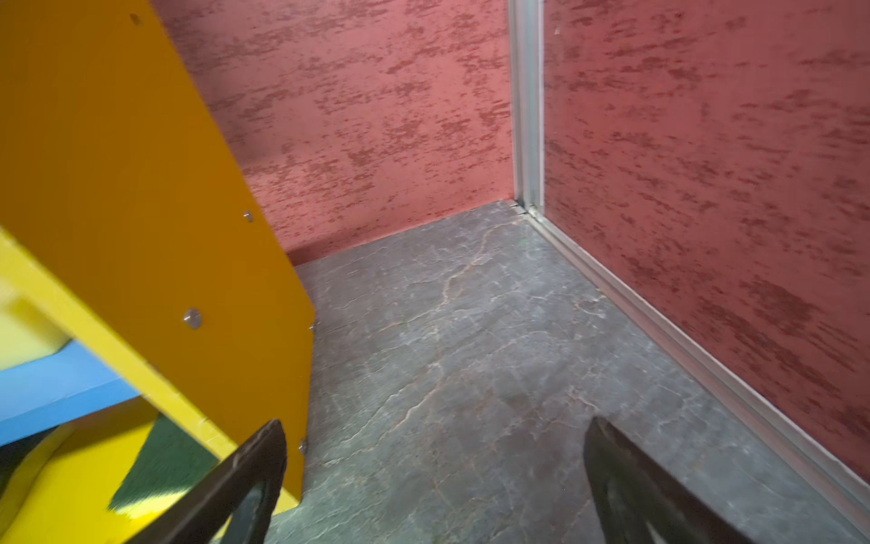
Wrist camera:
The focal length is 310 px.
Say whether the arm needs to shift left or right to align with the blue board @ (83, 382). -> Left.
How far is the blue board in front of your fingers, counting only the gripper's forward direction in centimeters? -> Roughly 3.2 centimeters.
